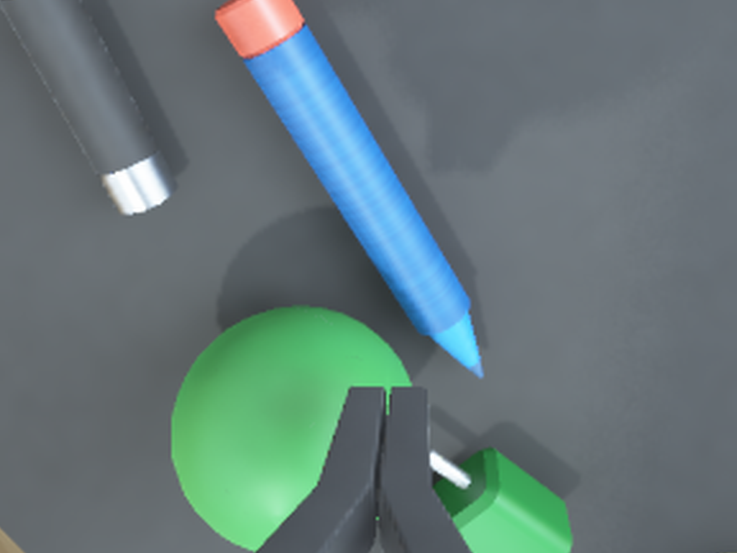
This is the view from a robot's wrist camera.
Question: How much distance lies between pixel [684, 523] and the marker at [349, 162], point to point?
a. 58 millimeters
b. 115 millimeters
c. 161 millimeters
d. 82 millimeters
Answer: c. 161 millimeters

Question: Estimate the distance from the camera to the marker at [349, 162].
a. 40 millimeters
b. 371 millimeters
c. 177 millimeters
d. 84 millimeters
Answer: c. 177 millimeters

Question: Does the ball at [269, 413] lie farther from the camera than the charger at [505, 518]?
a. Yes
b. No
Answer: b. No

